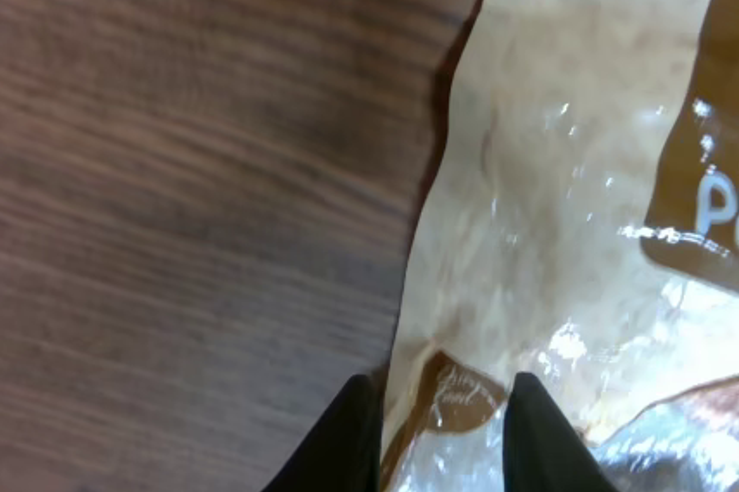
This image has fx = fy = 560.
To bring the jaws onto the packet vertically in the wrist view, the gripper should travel 0.019 meters up.
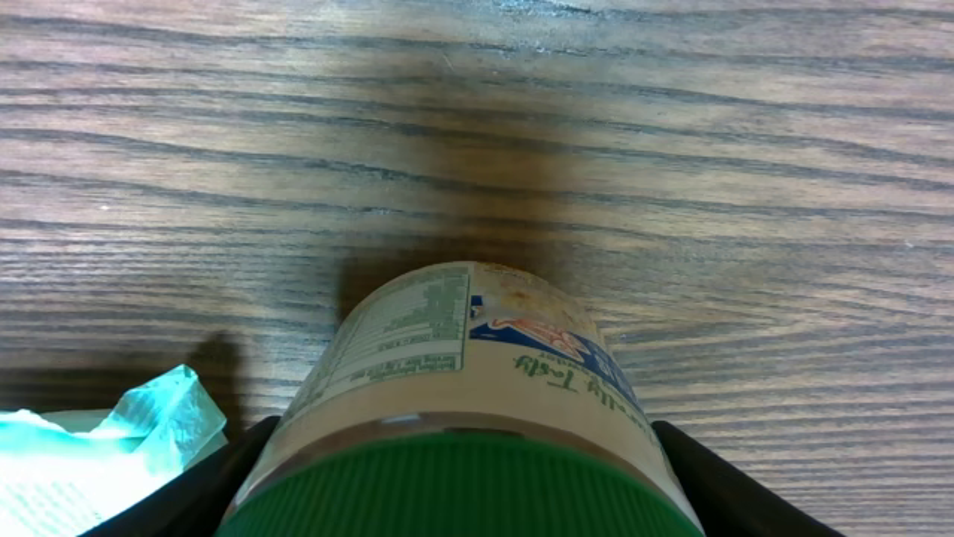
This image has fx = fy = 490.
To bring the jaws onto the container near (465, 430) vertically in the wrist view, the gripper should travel 0.025 meters up.
